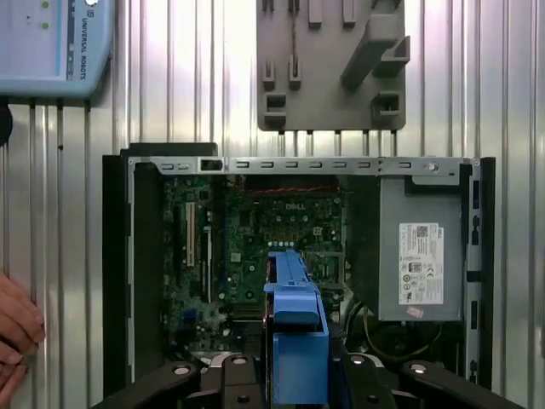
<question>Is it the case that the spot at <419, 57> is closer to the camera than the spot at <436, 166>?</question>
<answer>no</answer>
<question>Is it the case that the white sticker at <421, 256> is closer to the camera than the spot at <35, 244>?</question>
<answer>yes</answer>
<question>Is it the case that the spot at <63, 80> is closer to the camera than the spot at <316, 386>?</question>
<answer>no</answer>
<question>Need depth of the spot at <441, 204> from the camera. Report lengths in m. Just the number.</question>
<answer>0.321</answer>
